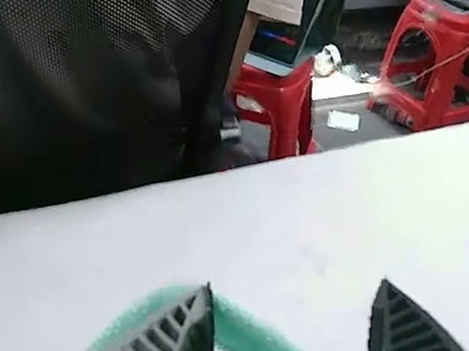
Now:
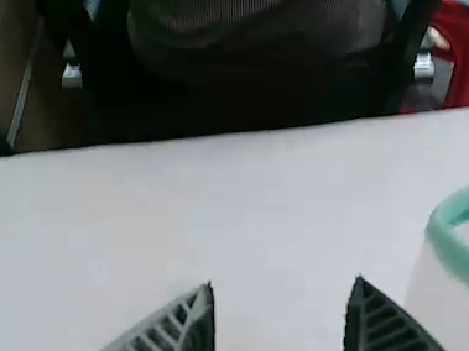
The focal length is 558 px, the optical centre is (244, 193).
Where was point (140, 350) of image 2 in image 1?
on the gripper
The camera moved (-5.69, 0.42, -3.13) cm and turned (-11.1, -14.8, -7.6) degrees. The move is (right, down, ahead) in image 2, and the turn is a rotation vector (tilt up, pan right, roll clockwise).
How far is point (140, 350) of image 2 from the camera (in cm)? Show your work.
Same point in image 1: it moves with the camera, so can't triangulate
Estimated depth ~ 10.4 cm
